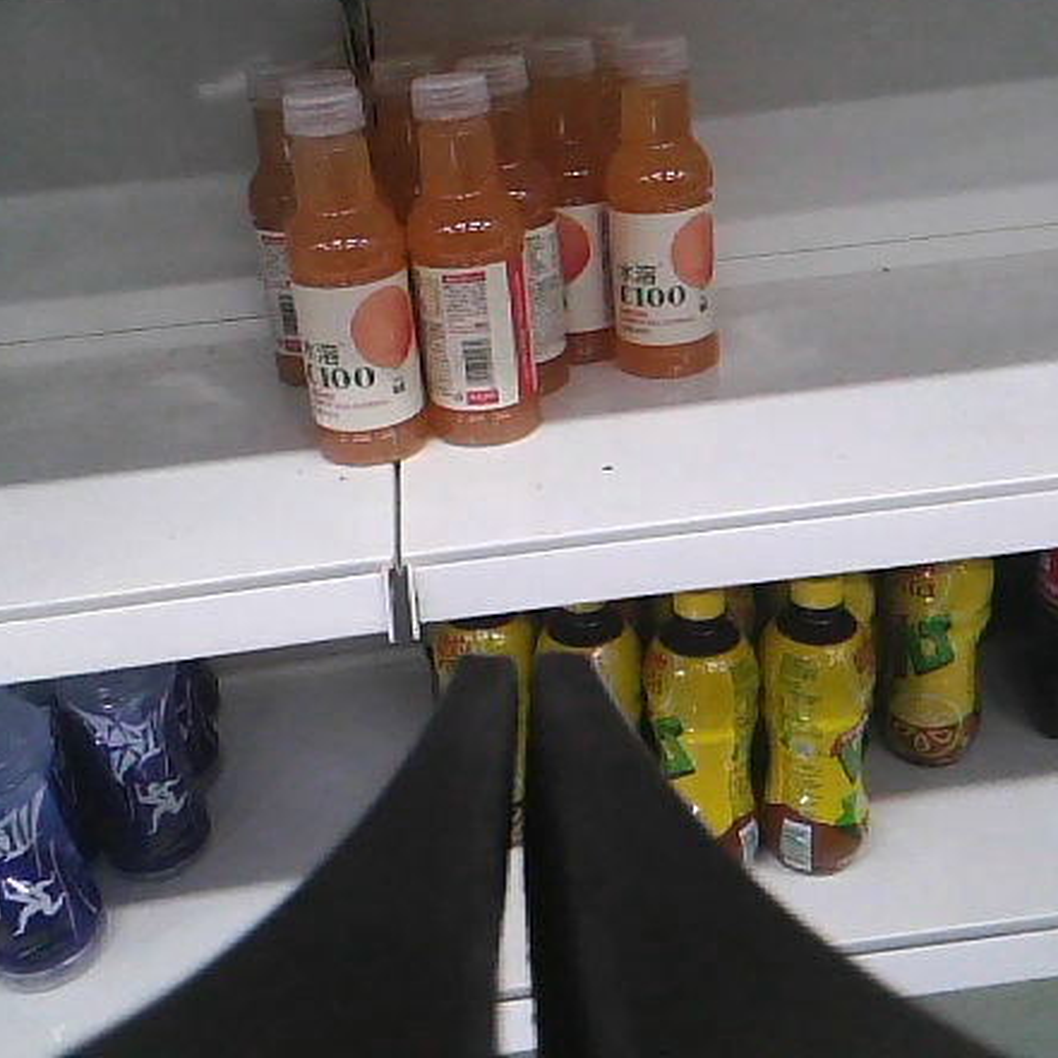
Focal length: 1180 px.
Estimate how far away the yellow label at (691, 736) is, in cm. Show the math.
Actual span ≈ 5.7 cm
Endpoints: (656, 736), (752, 736)
Span in the image = 752 − 656 = 96 px
Depth = focal length × actual span / span in the image = 1180 × 5.7 / 96 = 70.1 cm
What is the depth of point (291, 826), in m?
0.831
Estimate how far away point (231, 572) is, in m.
0.567
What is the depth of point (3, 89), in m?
0.779
